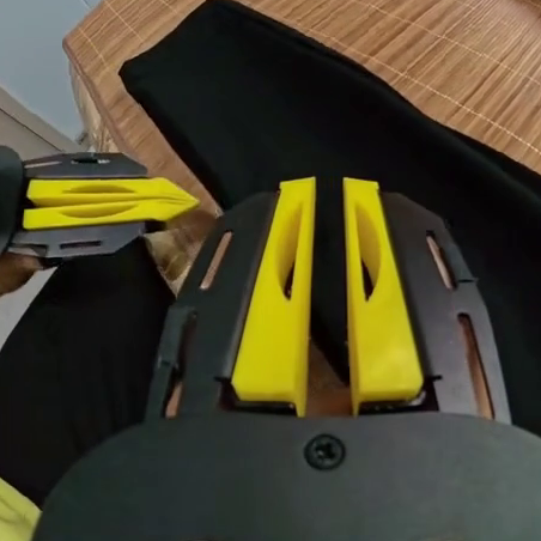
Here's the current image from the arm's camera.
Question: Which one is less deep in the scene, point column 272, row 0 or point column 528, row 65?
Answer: point column 528, row 65

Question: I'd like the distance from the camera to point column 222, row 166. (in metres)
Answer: 0.292

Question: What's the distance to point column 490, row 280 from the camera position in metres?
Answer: 0.190

